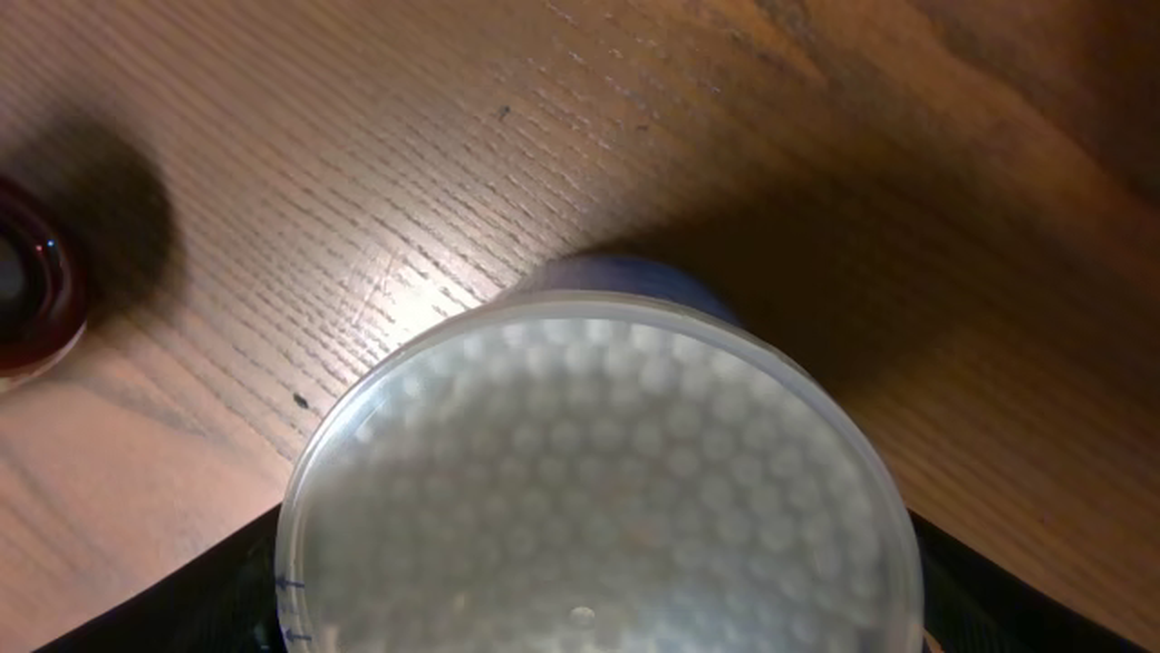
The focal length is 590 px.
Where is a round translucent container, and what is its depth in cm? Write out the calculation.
Position in the image: (589, 483)
Opposite edges: (294, 472), (887, 472)
Apparent size = 887 - 294 = 593 px
True size ≈ 7.3 cm
Depth = focal length · true size / apparent size = 590 · 7.3 / 593 = 7.3 cm
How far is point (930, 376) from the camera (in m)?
0.14
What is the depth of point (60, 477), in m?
0.20
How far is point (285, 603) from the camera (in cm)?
7.5
